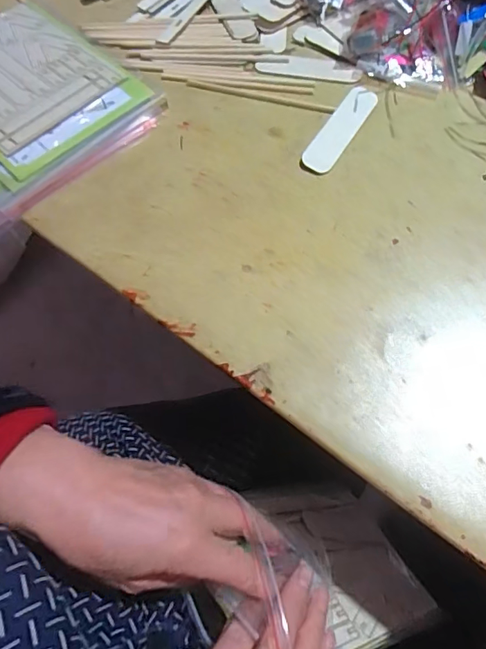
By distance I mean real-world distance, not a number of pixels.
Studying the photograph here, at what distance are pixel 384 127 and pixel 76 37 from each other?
12.90 inches

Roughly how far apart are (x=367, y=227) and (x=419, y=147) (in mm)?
95

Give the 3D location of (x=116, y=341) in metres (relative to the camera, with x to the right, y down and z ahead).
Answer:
(-0.286, 0.025, 1.151)

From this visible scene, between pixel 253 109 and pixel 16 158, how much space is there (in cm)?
20.7

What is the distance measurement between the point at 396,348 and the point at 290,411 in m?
0.082

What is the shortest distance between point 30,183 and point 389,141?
30.4 cm

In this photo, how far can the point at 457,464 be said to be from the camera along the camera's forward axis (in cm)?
28.6

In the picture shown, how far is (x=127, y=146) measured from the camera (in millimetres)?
406

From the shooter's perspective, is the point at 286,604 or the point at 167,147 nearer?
the point at 286,604

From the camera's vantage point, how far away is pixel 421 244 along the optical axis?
33.9 centimetres

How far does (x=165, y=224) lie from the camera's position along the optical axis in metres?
0.375

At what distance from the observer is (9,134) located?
0.405 meters

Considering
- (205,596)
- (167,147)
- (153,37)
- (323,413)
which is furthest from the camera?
(153,37)

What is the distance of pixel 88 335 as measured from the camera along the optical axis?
1155 millimetres

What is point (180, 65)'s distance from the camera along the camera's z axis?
0.433 meters

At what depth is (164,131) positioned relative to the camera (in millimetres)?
409

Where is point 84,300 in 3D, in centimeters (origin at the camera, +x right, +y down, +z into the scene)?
(-36.3, -6.9, 114.7)

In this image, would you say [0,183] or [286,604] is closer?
[286,604]

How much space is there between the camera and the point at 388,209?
35.2 cm

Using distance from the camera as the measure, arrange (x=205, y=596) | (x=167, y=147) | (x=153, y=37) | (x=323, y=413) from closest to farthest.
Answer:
(x=323, y=413) → (x=205, y=596) → (x=167, y=147) → (x=153, y=37)

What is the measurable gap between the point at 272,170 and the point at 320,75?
12.2 centimetres

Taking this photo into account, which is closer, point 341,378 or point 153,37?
point 341,378

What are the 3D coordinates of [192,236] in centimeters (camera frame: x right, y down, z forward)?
(-3.9, -7.2, 36.8)
